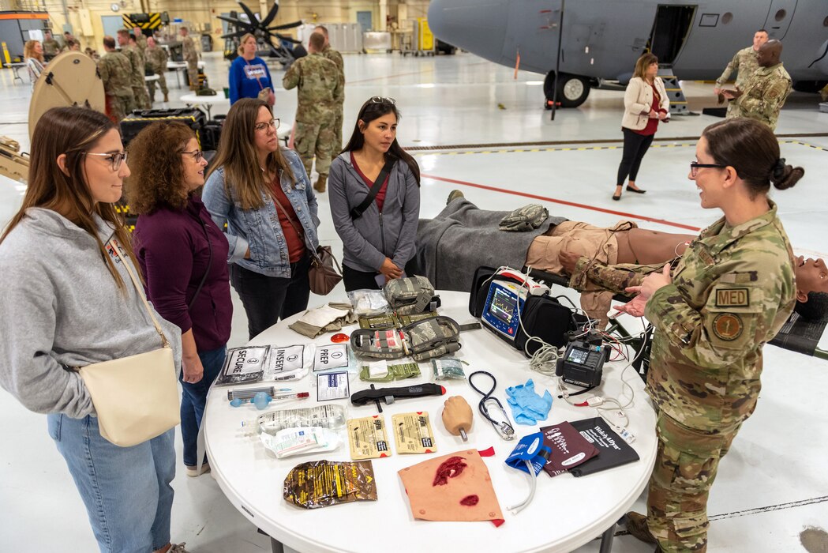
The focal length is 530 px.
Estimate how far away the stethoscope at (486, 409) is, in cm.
189.4
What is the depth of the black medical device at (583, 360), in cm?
203.5
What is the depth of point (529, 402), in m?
1.96
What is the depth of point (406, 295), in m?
2.60
